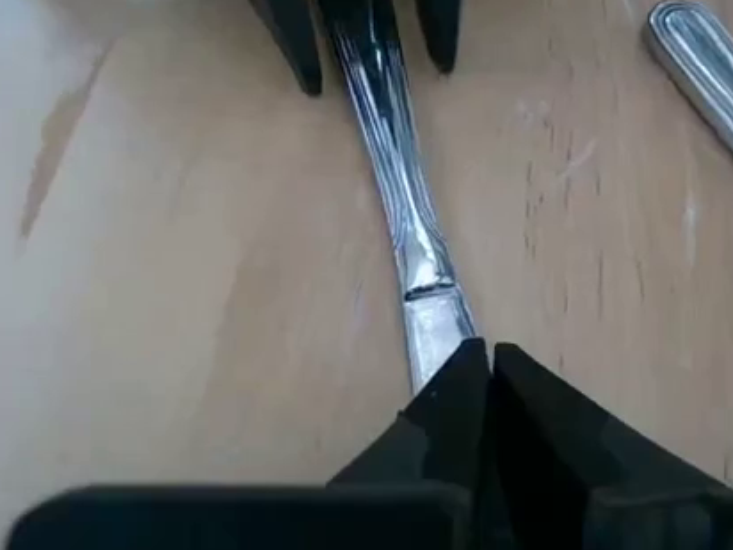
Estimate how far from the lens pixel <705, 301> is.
It's 107 millimetres away.

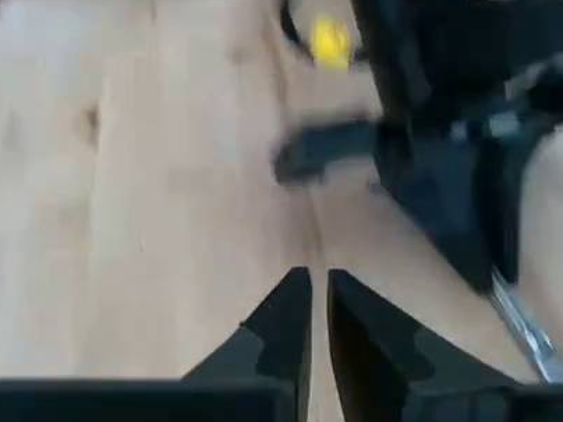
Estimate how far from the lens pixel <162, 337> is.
It's 208 millimetres away.

